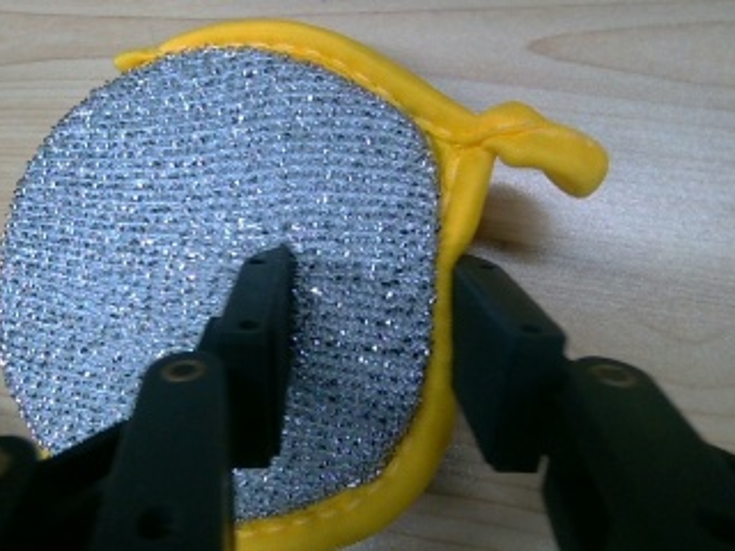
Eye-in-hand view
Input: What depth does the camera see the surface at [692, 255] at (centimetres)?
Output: 11.3 centimeters
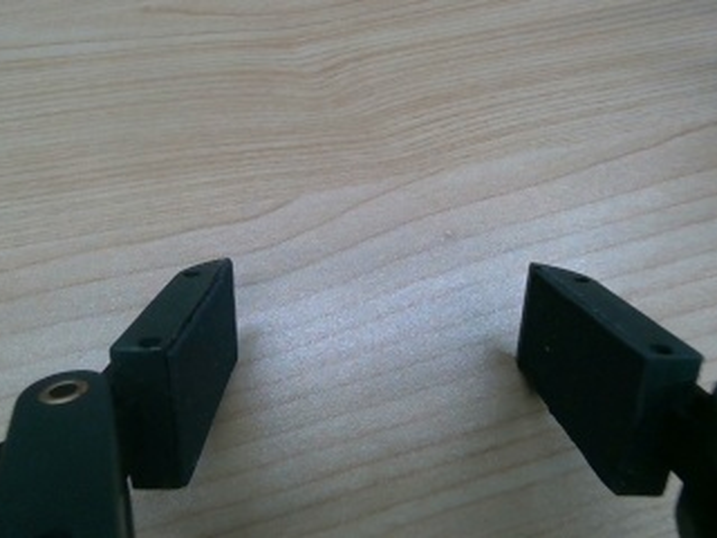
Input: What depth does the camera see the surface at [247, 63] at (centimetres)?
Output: 15.5 centimeters
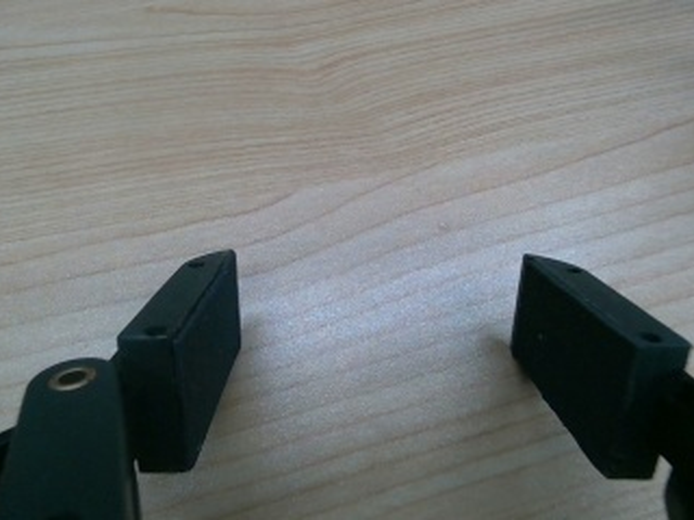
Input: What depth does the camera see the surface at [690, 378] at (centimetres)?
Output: 6.5 centimeters
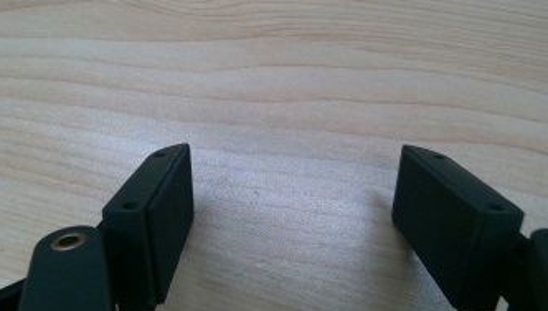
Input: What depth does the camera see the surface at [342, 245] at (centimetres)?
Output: 10.4 centimeters
